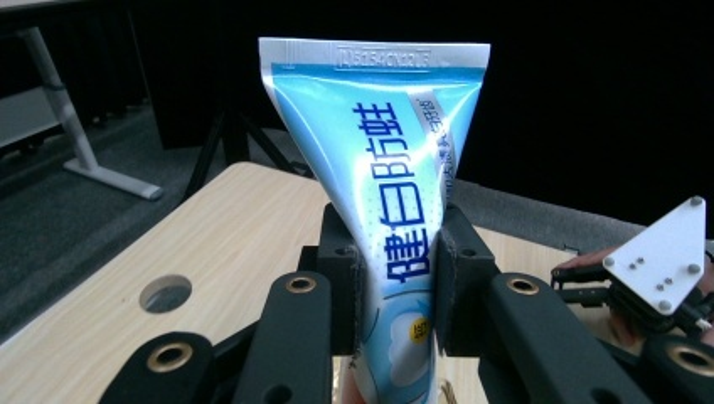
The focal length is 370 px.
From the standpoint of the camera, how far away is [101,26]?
1779 millimetres

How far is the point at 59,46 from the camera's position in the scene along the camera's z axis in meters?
1.63

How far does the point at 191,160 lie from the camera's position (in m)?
1.71

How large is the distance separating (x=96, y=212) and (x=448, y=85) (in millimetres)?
1649

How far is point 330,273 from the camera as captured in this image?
75mm

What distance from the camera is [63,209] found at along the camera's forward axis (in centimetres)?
138.8

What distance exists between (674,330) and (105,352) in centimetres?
48.8

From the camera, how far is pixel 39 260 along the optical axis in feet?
3.92

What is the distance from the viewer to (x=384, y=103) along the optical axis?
8.9cm

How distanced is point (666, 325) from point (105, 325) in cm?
48.0

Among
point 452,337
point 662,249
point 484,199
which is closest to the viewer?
point 452,337

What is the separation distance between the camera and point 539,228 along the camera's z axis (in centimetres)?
151.1

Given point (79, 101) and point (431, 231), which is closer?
point (431, 231)

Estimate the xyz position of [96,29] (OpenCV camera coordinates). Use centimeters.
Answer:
(-125.6, -83.5, 174.8)

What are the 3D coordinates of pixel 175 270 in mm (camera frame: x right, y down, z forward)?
(-196, 73, 393)

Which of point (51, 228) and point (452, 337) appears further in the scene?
point (51, 228)

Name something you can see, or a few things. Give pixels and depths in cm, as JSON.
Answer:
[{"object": "tube", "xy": [396, 209], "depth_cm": 8.4}]

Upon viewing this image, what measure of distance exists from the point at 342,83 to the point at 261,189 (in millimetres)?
449
